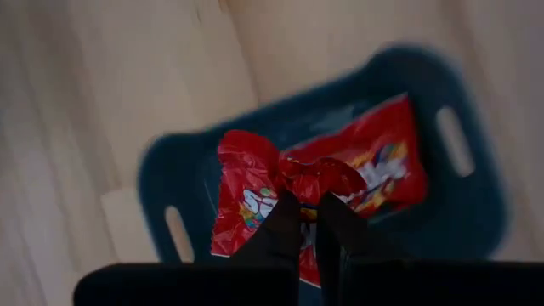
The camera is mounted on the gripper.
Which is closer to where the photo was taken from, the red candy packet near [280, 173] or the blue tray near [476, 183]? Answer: The red candy packet
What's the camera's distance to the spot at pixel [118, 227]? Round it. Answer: 21 cm
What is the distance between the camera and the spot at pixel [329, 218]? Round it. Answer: 8 cm
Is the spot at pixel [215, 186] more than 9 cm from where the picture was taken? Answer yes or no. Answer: Yes
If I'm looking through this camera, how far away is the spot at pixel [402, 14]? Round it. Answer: 17 cm
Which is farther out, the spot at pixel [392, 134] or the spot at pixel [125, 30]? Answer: The spot at pixel [125, 30]
